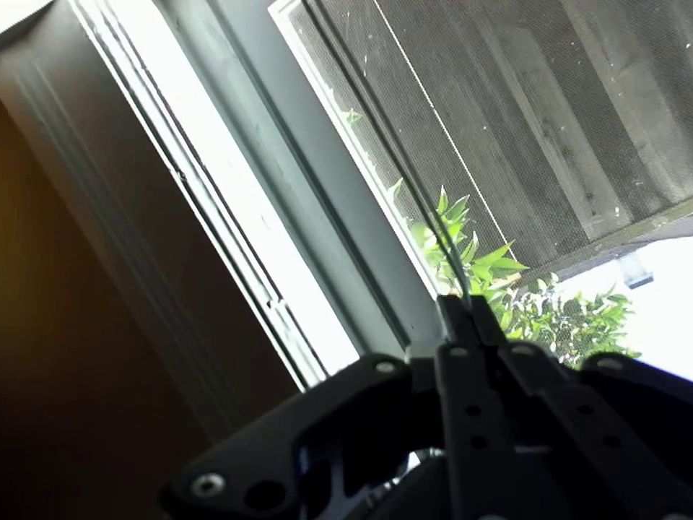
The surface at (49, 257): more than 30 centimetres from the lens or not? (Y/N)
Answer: Y
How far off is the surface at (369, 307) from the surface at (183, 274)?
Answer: They're about 12.3 centimetres apart.
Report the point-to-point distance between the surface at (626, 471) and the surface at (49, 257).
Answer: 38.7 centimetres
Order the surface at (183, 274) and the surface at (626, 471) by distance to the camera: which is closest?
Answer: The surface at (626, 471) is in front.
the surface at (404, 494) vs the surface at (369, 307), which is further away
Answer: The more distant is the surface at (369, 307).
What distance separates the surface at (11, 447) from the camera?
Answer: Roughly 42.7 centimetres from the viewpoint.
